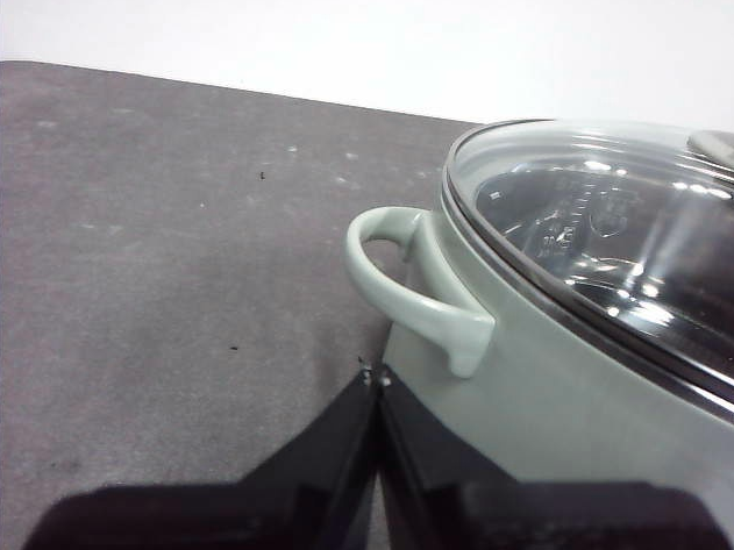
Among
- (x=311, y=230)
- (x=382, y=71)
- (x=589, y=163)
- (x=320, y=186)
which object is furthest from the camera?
(x=382, y=71)

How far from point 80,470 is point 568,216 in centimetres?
27.0

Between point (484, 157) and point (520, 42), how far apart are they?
572 mm

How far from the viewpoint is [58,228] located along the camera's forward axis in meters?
0.377

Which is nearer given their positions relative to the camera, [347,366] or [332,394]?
[332,394]

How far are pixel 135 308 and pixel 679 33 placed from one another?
798 mm

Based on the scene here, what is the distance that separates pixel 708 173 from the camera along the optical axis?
286 millimetres

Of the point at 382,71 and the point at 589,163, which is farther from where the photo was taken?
the point at 382,71

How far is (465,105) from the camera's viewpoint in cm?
77.5

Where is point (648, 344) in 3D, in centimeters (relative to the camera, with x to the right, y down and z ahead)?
(7.2, 1.8, 13.4)

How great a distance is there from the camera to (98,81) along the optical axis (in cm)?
65.6

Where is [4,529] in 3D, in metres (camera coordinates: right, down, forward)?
(-0.141, 0.099, 0.206)

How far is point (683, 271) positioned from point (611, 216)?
0.188ft

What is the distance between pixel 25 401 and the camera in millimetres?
255

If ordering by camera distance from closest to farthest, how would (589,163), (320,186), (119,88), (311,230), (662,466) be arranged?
(662,466) → (589,163) → (311,230) → (320,186) → (119,88)

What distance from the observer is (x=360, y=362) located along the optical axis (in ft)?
1.030

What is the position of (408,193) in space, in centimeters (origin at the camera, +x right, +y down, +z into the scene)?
(4.2, -8.2, 53.1)

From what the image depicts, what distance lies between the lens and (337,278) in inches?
15.08

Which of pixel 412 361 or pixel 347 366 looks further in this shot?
pixel 347 366

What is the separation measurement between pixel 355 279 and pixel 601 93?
75.5 cm

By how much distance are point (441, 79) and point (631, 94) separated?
0.950 feet

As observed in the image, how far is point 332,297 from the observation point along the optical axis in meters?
0.363

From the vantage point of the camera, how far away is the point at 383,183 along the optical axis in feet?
1.784
